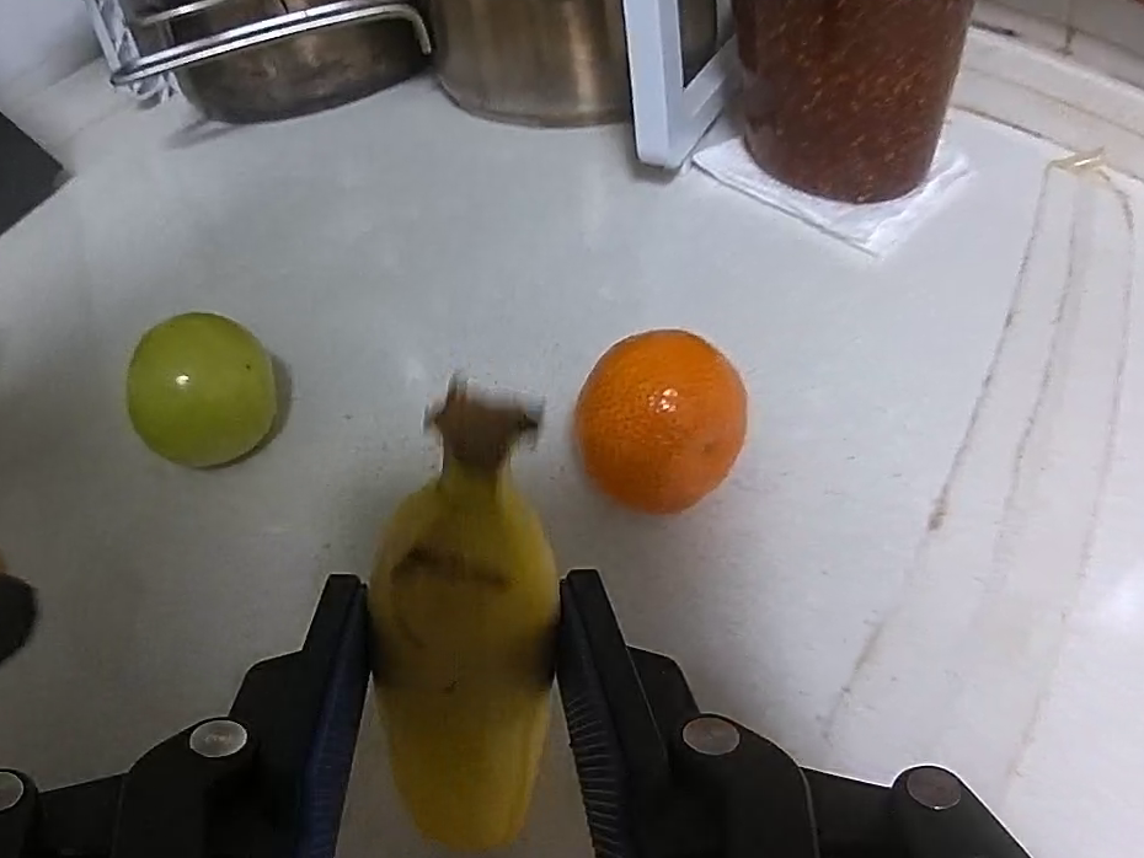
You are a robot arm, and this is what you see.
Prompt: In the camera image, the green apple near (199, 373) is absent from which side of the banana: left or right?
Response: Right

Prompt: If the banana and the orange near (664, 411) traded places, would the banana end up to the left or right of the orange near (664, 411)?
Response: Right

Prompt: Mirror the photo across its vertical centre line. From the orange near (664, 411), which way is the green apple now, right or left?
Response: Right

Prompt: Would the banana need a longer hook than the orange near (664, 411) to pull it in to the camera?
Response: No

Prompt: Scanning the photo bottom row first and moving up, which gets encountered earlier, the banana or the green apple?
Response: The banana

